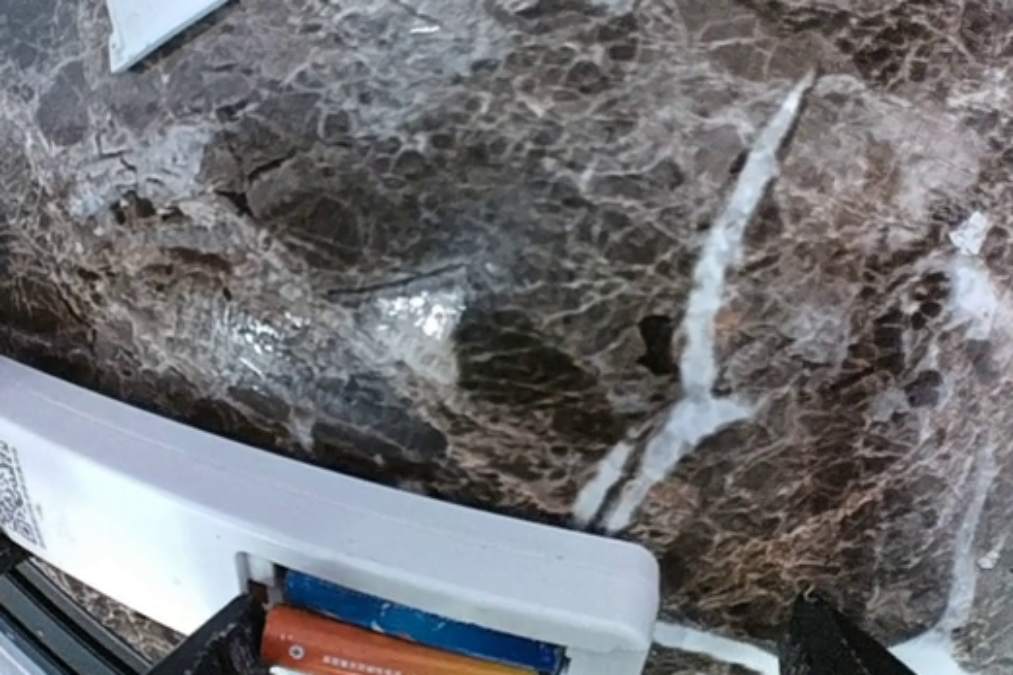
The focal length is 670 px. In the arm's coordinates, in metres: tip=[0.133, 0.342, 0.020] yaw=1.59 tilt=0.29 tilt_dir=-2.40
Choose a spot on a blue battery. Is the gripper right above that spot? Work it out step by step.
Blue battery: at (311, 594)
Going straight down, the gripper lands at: (525, 637)
Gap right in the picture ≈ -0.030 m
Gap up in the picture ≈ 0.011 m
Picture right, in the arm's axes = (cos(yaw), sin(yaw)) = (cos(1.59), sin(1.59)) = (-0.019, 1.000)
Picture up, in the arm's axes = (-sin(yaw), cos(yaw)) = (-1.000, -0.019)
Move = gap right × picture right + gap up × picture up = -0.030 × (-0.019, 1.000) + 0.011 × (-1.000, -0.019) = (-0.010, -0.030) m
New position = tip + move = (0.133, 0.342) + (-0.010, -0.030) = (0.123, 0.312) m
Distance to move = √((-0.010)² + (-0.030)²) = 0.032 m
Lined up (within 0.02 m)? 0.032 ≥ 0.02, so no
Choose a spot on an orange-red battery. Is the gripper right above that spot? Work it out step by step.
Orange-red battery: at (305, 642)
Going straight down, the gripper lands at: (525, 637)
Gap right in the picture ≈ -0.031 m
Gap up in the picture ≈ 0.003 m
Picture right, in the arm's axes = (cos(yaw), sin(yaw)) = (cos(1.59), sin(1.59)) = (-0.019, 1.000)
Picture up, in the arm's axes = (-sin(yaw), cos(yaw)) = (-1.000, -0.019)
Move = gap right × picture right + gap up × picture up = -0.031 × (-0.019, 1.000) + 0.003 × (-1.000, -0.019) = (-0.002, -0.031) m
New position = tip + move = (0.133, 0.342) + (-0.002, -0.031) = (0.131, 0.311) m
Distance to move = √((-0.002)² + (-0.031)²) = 0.031 m
Lined up (within 0.02 m)? 0.031 ≥ 0.02, so no
